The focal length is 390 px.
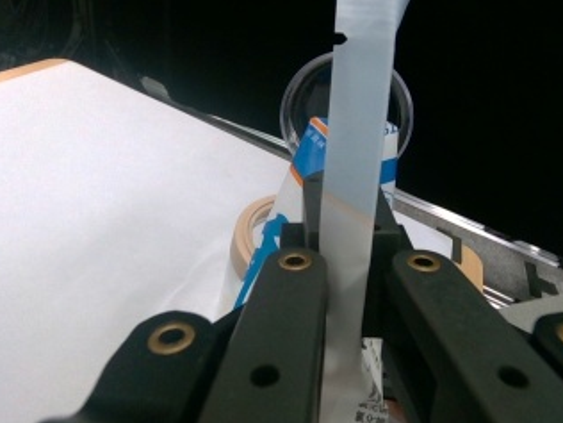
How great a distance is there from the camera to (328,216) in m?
0.083

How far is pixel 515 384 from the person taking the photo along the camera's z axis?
0.163 feet

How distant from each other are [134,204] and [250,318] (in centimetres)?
30.3

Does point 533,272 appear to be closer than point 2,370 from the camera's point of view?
No

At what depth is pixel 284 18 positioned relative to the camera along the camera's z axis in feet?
3.816

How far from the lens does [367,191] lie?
7.8cm

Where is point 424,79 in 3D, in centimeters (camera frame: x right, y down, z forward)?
(42.5, -39.1, 111.0)

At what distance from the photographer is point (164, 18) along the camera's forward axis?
130.5cm

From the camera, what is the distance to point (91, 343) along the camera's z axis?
24.7 cm

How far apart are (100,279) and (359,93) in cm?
26.2

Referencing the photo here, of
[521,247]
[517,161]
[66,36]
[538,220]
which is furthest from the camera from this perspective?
[521,247]

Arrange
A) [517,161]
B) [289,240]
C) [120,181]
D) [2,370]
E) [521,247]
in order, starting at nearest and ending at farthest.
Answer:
1. [289,240]
2. [2,370]
3. [120,181]
4. [517,161]
5. [521,247]

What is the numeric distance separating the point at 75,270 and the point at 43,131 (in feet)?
0.571

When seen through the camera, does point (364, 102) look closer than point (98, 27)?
Yes

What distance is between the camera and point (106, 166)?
0.366 metres

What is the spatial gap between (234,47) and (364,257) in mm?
1332

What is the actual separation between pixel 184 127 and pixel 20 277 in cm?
23.2

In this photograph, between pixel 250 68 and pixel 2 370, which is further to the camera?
pixel 250 68

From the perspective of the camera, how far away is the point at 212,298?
0.289 metres

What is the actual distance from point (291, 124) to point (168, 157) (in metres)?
0.199

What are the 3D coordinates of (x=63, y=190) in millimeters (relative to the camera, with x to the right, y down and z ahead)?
(-180, -18, 332)

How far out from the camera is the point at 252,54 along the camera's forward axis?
1.276 metres

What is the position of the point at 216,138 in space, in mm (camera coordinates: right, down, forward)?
(-73, -83, 443)
